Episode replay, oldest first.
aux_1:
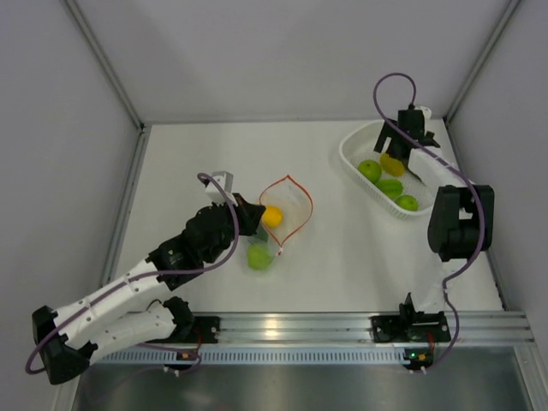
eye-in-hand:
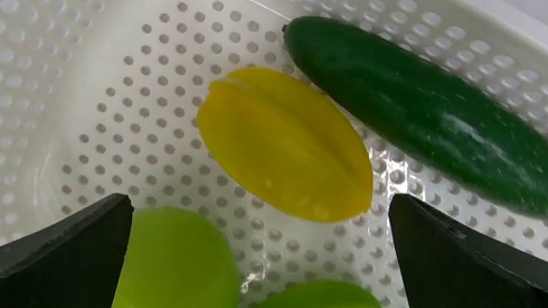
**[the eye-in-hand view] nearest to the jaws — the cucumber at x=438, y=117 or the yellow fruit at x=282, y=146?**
The yellow fruit

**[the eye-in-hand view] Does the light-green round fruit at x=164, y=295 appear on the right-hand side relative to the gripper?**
Nope

